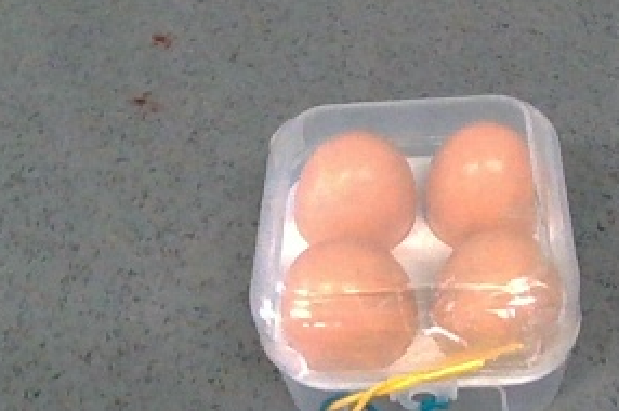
To fill a windowsill from end to end, which would you need a greater number of, the box located at (511, 325) or the egg located at (353, 193)?
Answer: the egg
Would the claim that the egg located at (353, 193) is larger than the box located at (511, 325) be incorrect for the real objects?
Answer: yes
